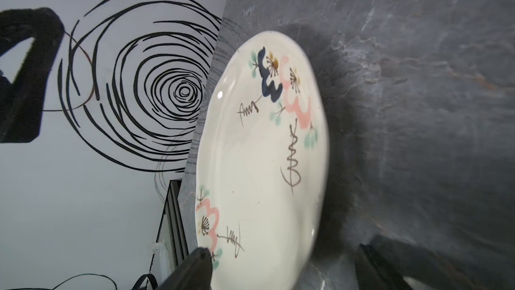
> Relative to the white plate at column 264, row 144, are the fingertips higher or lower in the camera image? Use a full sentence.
The fingertips are lower in the camera image.
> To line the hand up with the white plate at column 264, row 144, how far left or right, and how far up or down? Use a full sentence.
To point right at the white plate, I need to shift 0.017 meters to the left and 0.010 meters up.
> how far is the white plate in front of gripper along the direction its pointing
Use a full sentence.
In the pointing direction, the distance still to close between the jaws and the white plate is 0.084 meters.
